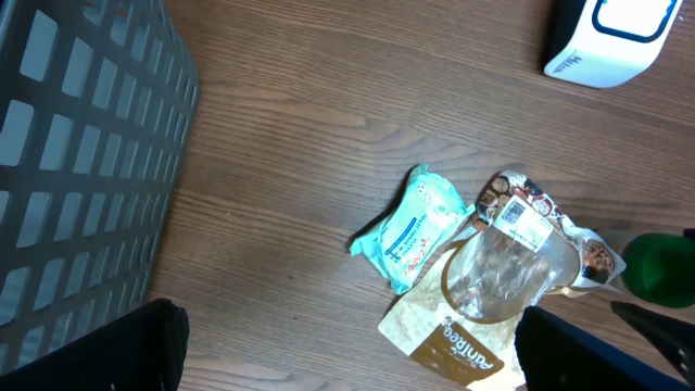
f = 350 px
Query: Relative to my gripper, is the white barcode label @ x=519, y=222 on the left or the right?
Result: right
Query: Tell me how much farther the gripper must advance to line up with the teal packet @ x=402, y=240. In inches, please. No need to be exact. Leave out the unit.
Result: 9
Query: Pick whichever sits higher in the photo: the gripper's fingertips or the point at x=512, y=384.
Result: the gripper's fingertips
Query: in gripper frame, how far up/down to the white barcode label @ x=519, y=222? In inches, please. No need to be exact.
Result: down by 4
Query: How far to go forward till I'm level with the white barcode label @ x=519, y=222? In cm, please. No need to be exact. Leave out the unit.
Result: 24
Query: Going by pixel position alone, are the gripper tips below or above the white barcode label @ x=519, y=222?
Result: below
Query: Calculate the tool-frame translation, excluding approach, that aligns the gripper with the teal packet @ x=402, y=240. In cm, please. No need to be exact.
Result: right by 5 and down by 12
